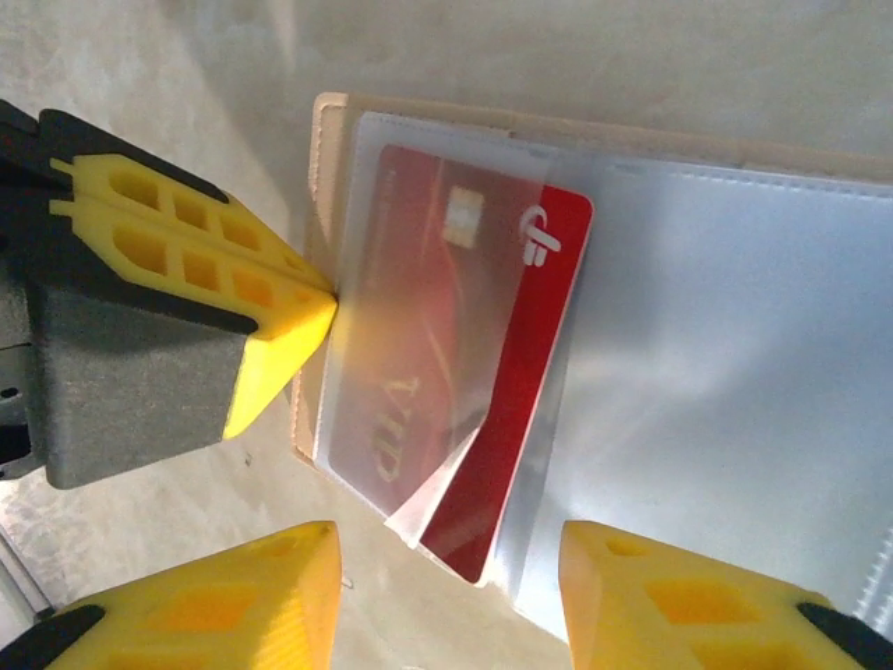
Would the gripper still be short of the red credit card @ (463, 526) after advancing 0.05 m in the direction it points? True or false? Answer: False
